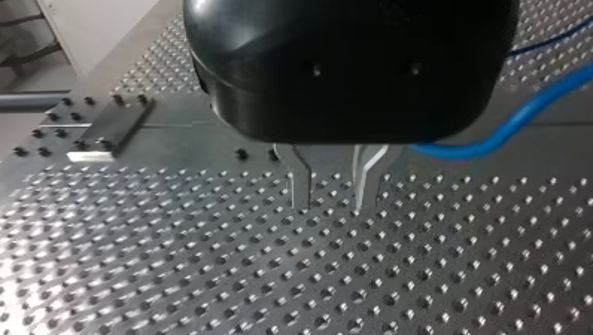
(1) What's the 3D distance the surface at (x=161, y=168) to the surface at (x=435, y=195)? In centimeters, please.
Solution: Around 24.0cm, point to point.
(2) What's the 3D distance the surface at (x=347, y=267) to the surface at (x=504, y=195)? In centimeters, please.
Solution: Around 12.8cm, point to point.
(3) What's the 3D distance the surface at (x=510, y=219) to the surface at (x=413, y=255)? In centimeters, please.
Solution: Around 7.4cm, point to point.
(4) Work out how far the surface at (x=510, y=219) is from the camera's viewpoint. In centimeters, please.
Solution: Roughly 31.2cm from the viewpoint.
